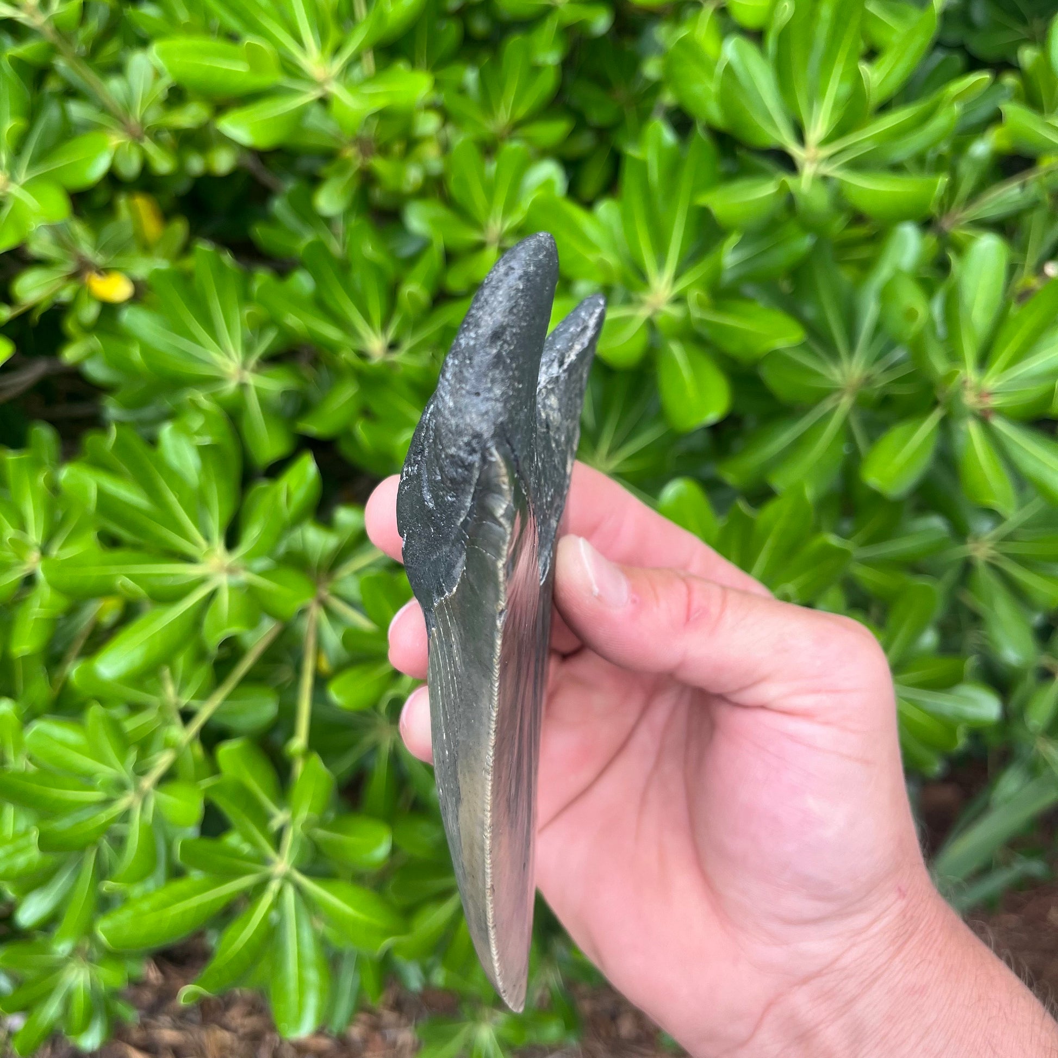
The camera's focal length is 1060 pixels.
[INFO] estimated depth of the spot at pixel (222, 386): 14.1 inches
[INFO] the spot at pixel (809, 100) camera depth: 12.0 inches
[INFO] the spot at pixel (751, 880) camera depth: 12.5 inches
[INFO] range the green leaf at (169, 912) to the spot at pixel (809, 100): 11.8 inches
